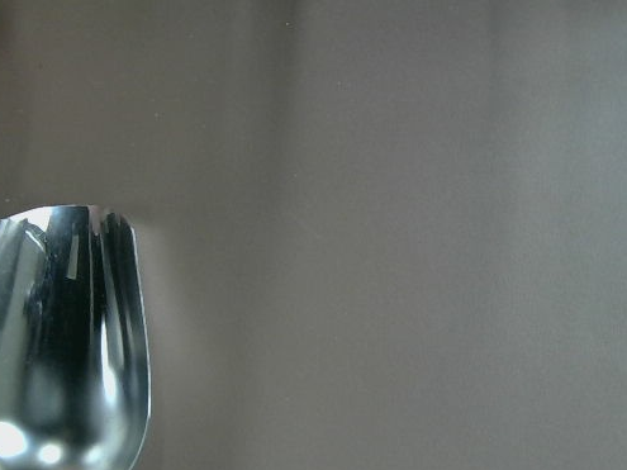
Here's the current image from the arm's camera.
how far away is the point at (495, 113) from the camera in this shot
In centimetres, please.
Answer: 30.6 cm
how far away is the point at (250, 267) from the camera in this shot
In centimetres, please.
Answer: 30.0 cm
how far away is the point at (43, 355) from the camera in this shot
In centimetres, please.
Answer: 27.3 cm
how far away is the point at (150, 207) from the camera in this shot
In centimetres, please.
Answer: 30.0 cm
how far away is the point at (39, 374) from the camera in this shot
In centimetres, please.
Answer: 27.1 cm
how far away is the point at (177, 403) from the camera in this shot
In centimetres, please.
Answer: 29.6 cm
